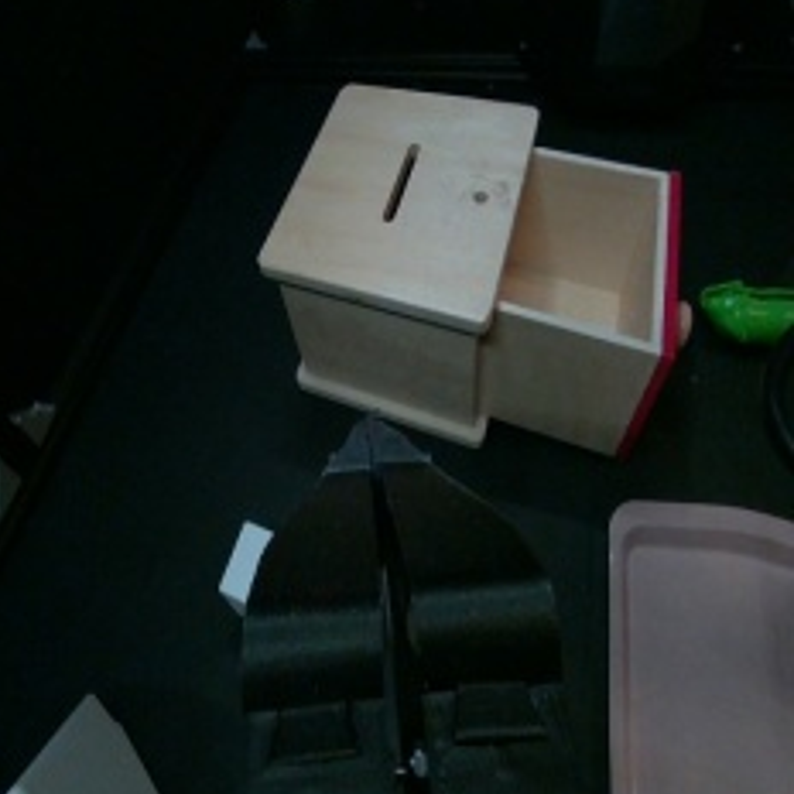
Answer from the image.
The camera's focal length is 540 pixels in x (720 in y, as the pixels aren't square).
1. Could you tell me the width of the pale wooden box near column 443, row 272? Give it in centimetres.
Around 24.4 centimetres.
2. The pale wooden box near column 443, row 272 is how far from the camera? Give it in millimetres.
Around 313 millimetres.
